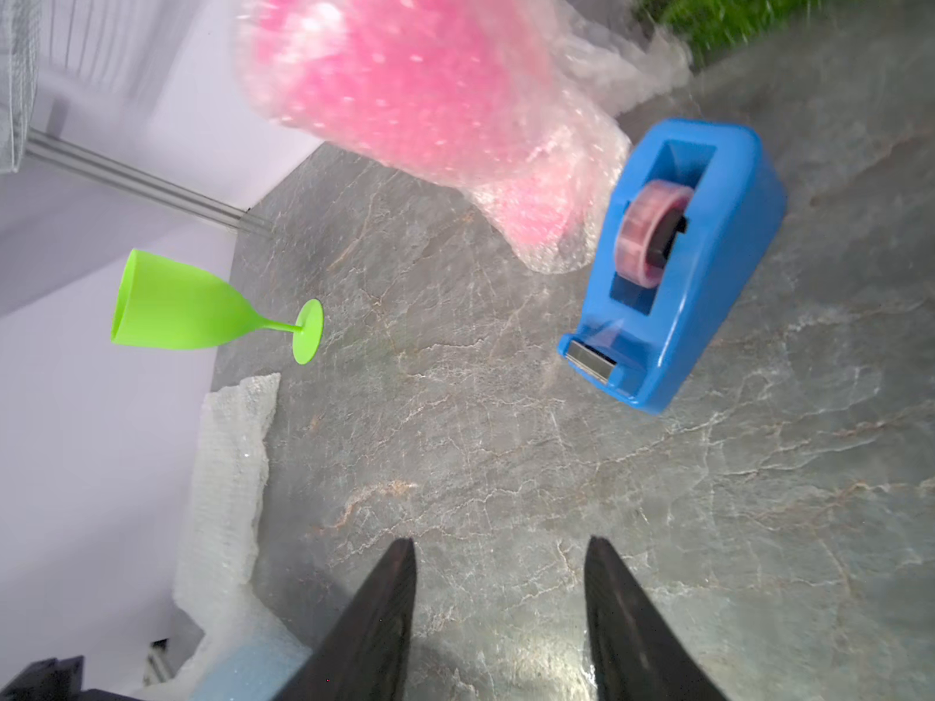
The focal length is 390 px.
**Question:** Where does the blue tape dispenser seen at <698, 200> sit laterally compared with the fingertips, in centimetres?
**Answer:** 7.8 centimetres right

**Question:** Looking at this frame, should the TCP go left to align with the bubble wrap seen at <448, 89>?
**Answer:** Yes

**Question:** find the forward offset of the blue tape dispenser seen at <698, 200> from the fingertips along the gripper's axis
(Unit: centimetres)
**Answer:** 10.0 centimetres

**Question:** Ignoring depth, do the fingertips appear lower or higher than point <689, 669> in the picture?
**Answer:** Higher

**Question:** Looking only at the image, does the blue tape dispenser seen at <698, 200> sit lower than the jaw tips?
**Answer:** No

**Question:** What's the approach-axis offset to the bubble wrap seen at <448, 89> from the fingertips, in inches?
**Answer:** 3.9 inches

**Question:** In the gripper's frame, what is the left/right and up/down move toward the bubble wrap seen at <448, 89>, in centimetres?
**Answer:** 1.8 centimetres left, 10.0 centimetres up

